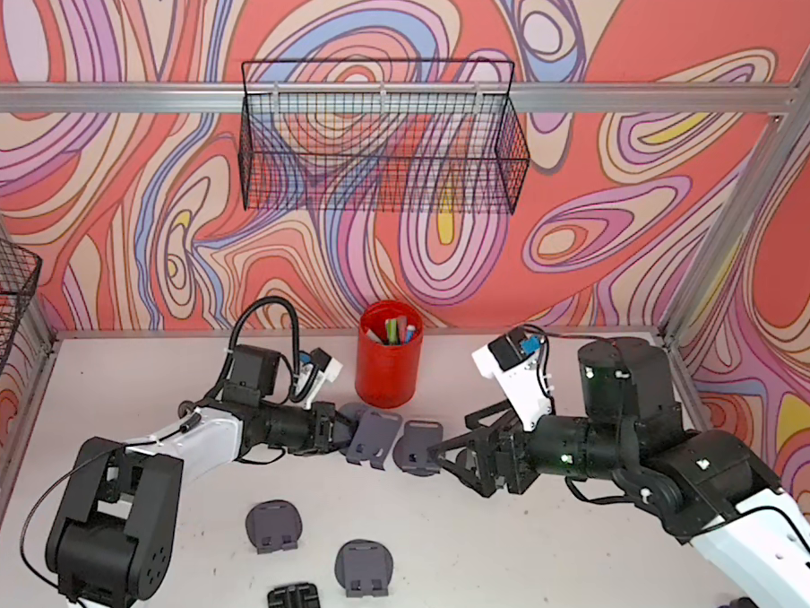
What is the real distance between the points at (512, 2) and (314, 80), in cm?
27.5
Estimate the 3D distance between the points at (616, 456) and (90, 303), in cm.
97.1
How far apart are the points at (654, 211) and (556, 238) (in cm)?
15.9
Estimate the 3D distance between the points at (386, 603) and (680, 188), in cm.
79.9
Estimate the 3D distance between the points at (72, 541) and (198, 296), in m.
0.715
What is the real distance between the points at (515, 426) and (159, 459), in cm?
32.7
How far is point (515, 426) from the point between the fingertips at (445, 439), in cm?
10.4
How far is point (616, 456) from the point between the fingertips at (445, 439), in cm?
18.4
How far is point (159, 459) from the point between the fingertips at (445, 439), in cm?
30.2
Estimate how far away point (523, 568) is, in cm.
93.9
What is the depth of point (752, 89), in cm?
91.6
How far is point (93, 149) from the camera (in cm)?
98.5
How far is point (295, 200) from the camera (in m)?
1.068
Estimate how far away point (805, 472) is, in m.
0.929
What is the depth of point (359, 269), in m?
1.166
